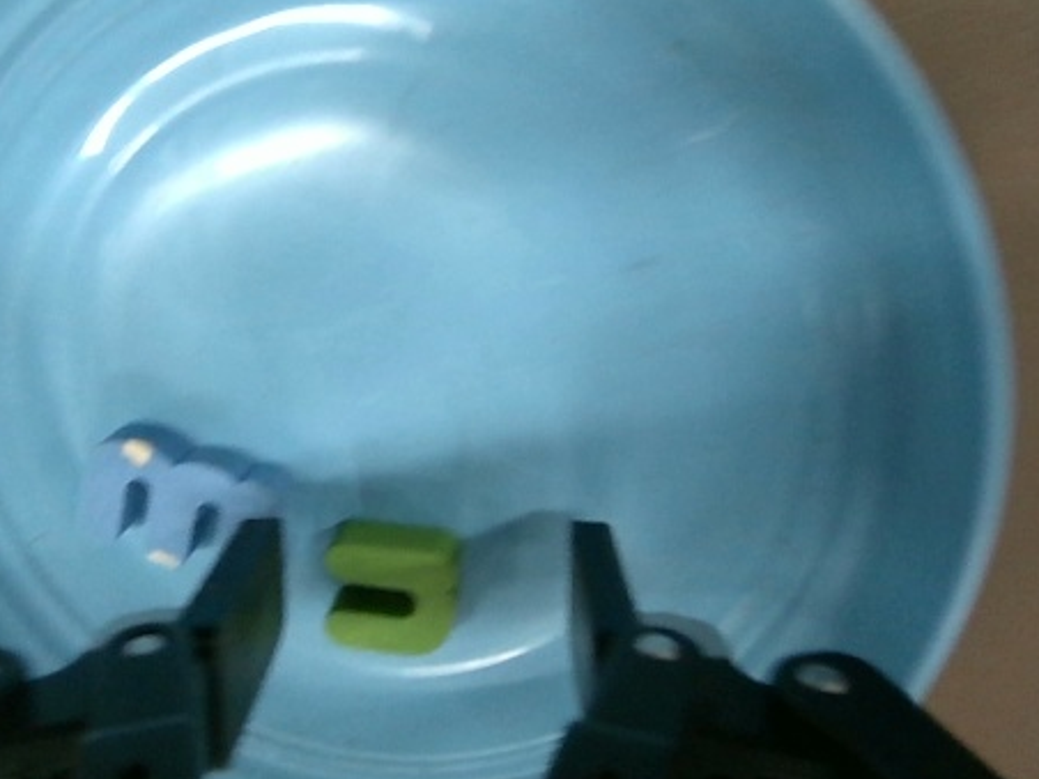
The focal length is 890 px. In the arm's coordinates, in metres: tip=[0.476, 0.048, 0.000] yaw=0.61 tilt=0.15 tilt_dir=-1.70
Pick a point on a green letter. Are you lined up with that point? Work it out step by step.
Green letter: at (396, 584)
Going straight down, the gripper lands at: (422, 599)
Gap right in the picture ≈ -0.003 m
Gap up in the picture ≈ 0.006 m
Picture right, in the arm's axes = (cos(yaw), sin(yaw)) = (cos(0.61), sin(0.61)) = (0.820, 0.573)
Picture up, in the arm's axes = (-sin(yaw), cos(yaw)) = (-0.573, 0.820)
Move = gap right · picture right + gap up · picture up = -0.003 · (0.820, 0.573) + 0.006 · (-0.573, 0.820) = (-0.006, 0.003) m
Target = tip + move = (0.476, 0.048) + (-0.006, 0.003) = (0.470, 0.051) m
Distance to move = √((-0.006)² + 0.003²) = 0.007 m
Lined up (within 0.02 m)? 0.007 < 0.02, so yes
